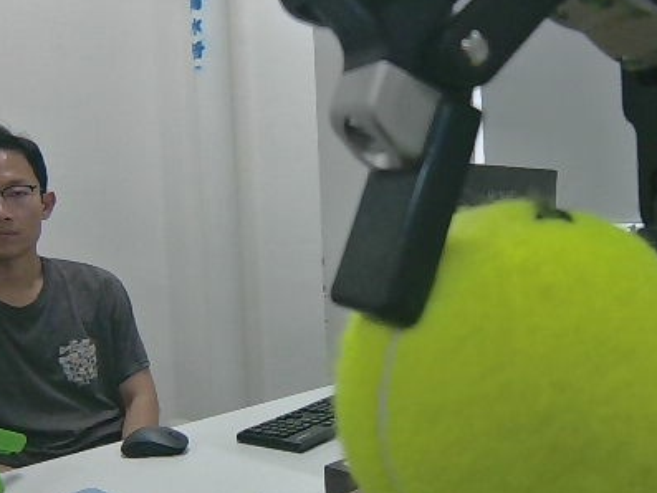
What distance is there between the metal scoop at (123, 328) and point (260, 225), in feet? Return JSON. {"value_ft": null}
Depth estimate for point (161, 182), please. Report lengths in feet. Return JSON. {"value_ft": 8.8}
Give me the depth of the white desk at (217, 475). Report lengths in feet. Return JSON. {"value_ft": 3.7}
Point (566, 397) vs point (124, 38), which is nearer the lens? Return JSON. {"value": "point (566, 397)"}
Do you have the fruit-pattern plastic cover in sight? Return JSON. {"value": false}
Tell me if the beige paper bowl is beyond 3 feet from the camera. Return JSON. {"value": null}
